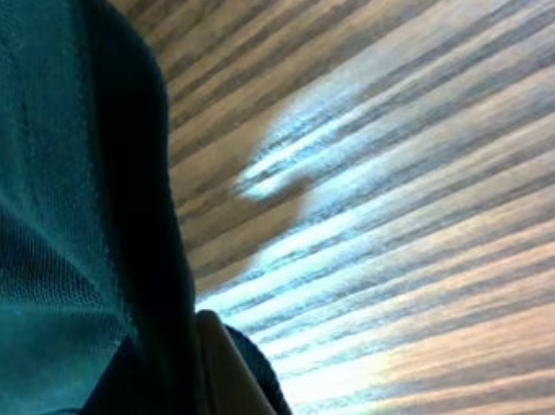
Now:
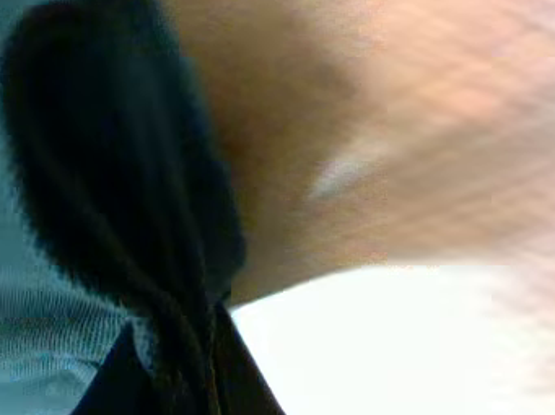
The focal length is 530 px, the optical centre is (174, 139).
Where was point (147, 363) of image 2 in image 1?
on the gripper
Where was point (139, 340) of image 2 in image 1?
on the gripper
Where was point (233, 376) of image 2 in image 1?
on the gripper
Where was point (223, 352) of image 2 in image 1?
on the gripper
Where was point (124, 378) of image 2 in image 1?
on the gripper
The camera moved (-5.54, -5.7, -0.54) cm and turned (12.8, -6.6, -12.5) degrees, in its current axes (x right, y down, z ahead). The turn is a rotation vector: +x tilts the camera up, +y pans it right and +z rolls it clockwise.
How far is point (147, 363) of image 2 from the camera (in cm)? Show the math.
Same point in image 1: it moves with the camera, so can't triangulate
Depth by eye ≈ 7.2 cm
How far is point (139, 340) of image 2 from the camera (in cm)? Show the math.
Same point in image 1: it moves with the camera, so can't triangulate
Depth by eye ≈ 7.7 cm
